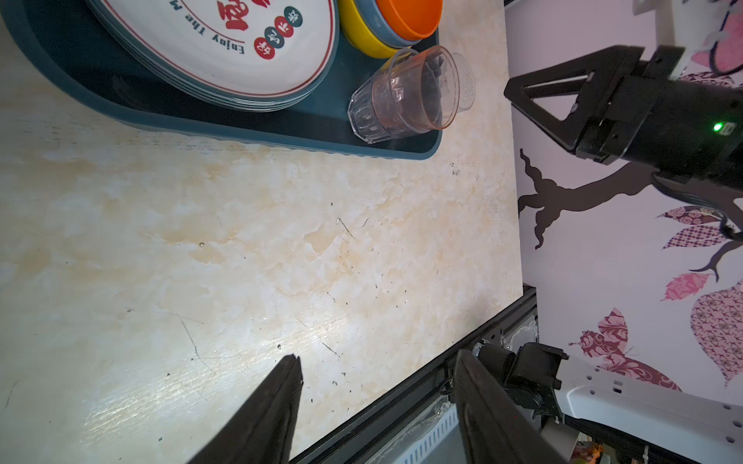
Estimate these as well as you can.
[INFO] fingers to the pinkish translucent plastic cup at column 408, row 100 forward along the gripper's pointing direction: 216 mm
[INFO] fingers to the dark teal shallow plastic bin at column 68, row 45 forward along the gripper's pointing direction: 154 mm
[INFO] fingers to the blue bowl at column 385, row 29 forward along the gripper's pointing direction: 270 mm
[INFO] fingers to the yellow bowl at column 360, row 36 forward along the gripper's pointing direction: 289 mm
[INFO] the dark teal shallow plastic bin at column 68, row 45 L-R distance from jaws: left 212 mm
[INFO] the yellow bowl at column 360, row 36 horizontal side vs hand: left
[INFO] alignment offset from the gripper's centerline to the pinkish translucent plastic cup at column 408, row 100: right 36 mm and up 72 mm
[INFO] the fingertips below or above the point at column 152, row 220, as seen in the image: below
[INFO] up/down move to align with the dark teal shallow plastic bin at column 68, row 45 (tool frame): up 109 mm
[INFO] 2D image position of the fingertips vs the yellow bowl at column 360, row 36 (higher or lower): lower
